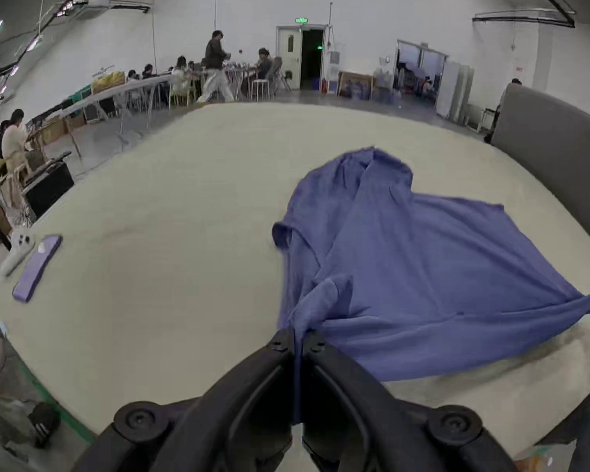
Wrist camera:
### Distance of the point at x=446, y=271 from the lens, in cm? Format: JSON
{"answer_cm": 28.0}

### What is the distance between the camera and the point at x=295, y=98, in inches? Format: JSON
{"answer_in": 186.9}

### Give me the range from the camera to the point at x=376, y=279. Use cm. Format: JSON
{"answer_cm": 26.9}

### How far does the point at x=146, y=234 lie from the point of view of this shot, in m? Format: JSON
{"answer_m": 0.314}

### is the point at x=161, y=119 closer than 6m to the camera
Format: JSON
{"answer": true}

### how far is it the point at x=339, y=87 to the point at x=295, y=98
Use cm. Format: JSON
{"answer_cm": 167.6}

